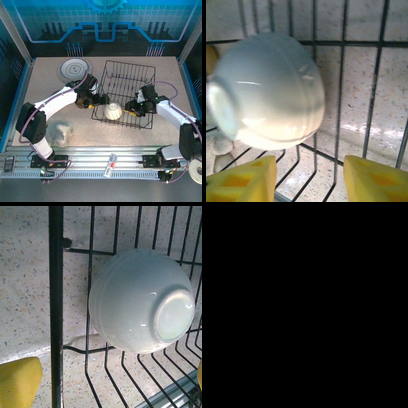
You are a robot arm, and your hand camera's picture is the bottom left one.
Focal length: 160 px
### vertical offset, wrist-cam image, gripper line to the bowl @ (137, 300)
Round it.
Up: 2cm

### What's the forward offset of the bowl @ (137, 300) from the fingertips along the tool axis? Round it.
5cm

